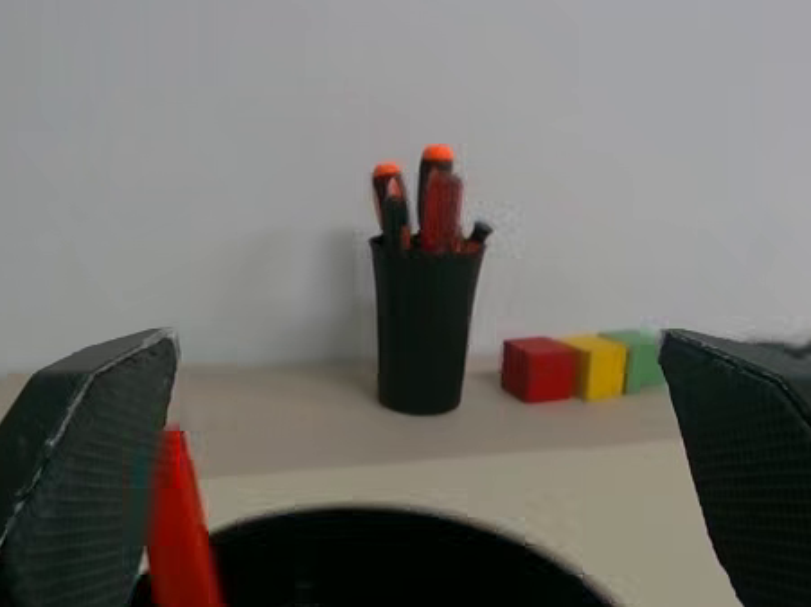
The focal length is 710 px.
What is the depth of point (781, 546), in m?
0.073
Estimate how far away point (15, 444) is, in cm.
6.5
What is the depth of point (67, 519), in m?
0.066
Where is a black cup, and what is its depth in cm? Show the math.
Location: (427, 385)
Opposite edges: (412, 414), (426, 253)
Span in the image = sqrt((426 - 412)^2 + (414 - 253)^2) = 162 px
True span ≈ 11.7 cm
Depth = focal length * true span / span in the image = 710 * 11.7 / 162 = 51.3 cm
